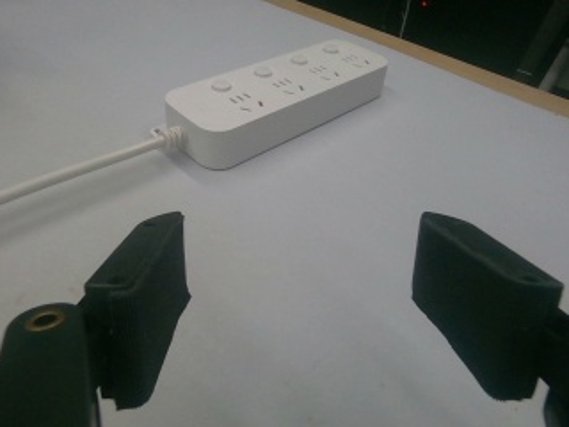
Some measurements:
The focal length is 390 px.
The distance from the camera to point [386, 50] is 45 cm.
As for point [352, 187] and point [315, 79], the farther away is point [315, 79].
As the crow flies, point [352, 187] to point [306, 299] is 10 cm.
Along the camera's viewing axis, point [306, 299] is 20 cm out.
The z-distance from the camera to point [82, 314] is 7 cm.
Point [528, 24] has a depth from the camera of 151 cm.
